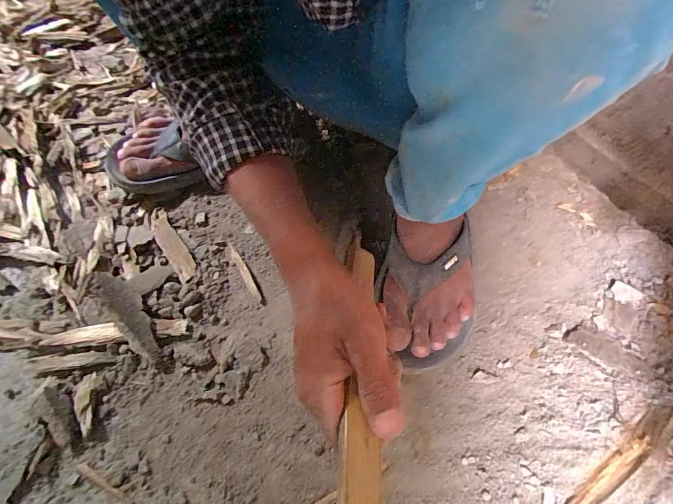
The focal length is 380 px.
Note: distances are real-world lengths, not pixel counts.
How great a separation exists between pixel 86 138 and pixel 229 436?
1.634 feet

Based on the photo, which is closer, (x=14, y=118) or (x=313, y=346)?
(x=313, y=346)

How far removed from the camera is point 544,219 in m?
0.489

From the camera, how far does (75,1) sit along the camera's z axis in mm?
786

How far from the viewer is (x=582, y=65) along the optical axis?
0.144 m

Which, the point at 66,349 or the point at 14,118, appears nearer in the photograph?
the point at 66,349

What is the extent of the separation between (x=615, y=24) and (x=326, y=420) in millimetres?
240

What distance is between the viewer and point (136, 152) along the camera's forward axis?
0.525 meters

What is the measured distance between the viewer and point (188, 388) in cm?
41.5

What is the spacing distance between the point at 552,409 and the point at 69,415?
0.498 metres

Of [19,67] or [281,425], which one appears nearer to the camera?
[281,425]

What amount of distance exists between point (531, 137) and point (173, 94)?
10.82 inches

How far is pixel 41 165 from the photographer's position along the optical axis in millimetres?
558

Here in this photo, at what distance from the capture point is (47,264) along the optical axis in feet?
1.620

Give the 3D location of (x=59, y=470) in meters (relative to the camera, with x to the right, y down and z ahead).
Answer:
(-0.270, 0.215, 0.390)

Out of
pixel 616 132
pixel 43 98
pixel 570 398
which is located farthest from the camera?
pixel 43 98

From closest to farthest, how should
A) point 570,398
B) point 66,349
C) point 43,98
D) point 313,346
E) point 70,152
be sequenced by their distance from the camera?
point 313,346 < point 570,398 < point 66,349 < point 70,152 < point 43,98

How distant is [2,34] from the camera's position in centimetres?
77.4

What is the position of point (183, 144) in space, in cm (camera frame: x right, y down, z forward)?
(-19.5, -13.8, 50.3)

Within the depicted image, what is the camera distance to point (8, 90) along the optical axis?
655mm

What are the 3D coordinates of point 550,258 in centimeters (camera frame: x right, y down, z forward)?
(26.9, 0.8, 46.4)

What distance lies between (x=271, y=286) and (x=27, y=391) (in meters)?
0.281

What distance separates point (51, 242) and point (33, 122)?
223mm
